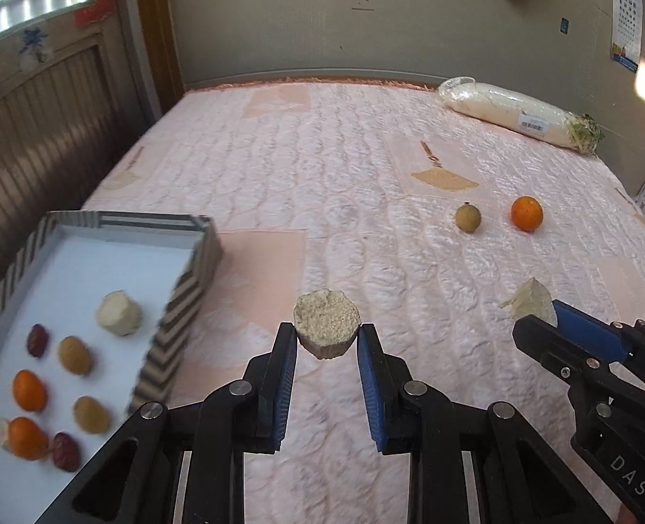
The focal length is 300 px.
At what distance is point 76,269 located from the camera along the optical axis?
0.682 feet

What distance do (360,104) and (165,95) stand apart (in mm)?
501

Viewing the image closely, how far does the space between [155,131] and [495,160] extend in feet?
1.678

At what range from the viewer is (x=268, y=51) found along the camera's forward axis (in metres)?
0.570

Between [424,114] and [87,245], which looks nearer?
[87,245]

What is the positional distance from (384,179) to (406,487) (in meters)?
0.259

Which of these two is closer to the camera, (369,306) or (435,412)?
(435,412)

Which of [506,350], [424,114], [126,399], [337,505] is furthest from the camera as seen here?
[424,114]

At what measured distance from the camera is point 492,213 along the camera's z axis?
25.2 centimetres

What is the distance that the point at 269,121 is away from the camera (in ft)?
1.229

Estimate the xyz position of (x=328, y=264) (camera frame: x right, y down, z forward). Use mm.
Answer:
(4, 2, 212)

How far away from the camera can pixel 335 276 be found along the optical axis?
8.09 inches

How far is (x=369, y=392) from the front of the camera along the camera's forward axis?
8.7 cm

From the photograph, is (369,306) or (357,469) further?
(369,306)

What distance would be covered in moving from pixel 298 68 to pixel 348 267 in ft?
2.054

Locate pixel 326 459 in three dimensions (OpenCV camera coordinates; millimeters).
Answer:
(2, 103, 129)

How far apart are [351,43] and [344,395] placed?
0.714 meters

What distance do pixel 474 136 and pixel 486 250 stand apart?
9.32 inches

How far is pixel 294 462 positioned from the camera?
0.420ft

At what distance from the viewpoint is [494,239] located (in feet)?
0.753

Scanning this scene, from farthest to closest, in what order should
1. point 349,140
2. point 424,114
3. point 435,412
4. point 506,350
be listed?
point 424,114
point 349,140
point 506,350
point 435,412

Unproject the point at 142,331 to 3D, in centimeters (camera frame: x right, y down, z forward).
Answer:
(-12.5, 4.8, 17.4)

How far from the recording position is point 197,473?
0.047 meters
